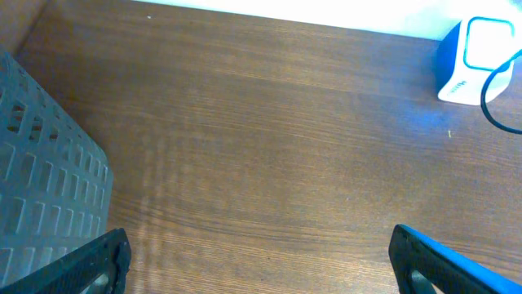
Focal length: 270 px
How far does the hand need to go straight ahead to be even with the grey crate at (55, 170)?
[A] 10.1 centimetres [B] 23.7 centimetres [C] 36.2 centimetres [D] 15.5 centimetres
[D]
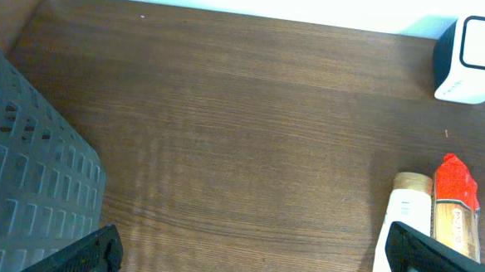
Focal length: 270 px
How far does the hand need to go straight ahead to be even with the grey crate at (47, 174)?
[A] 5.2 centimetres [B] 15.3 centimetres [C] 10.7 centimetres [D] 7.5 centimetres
[B]
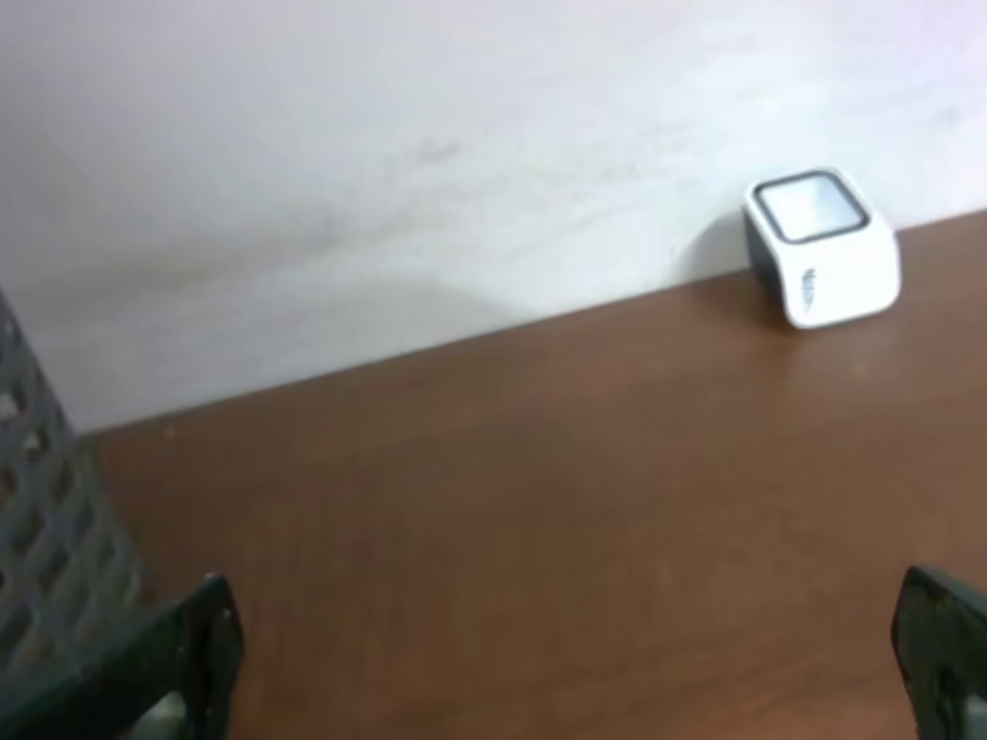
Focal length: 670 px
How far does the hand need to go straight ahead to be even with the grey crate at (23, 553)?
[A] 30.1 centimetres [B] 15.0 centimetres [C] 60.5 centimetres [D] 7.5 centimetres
[B]
